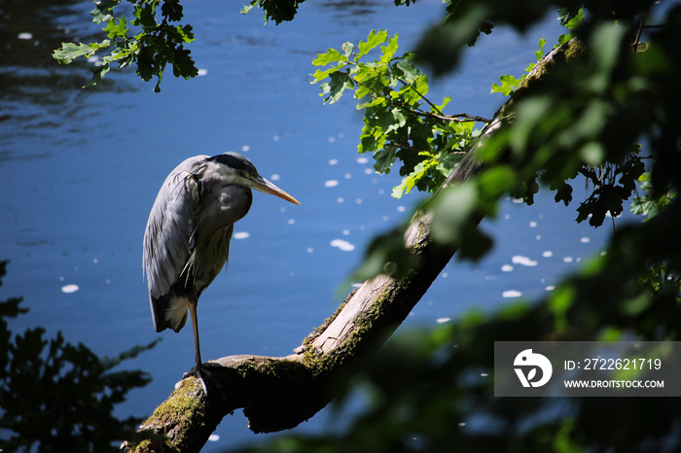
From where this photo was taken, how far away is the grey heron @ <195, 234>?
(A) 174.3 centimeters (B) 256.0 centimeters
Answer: B
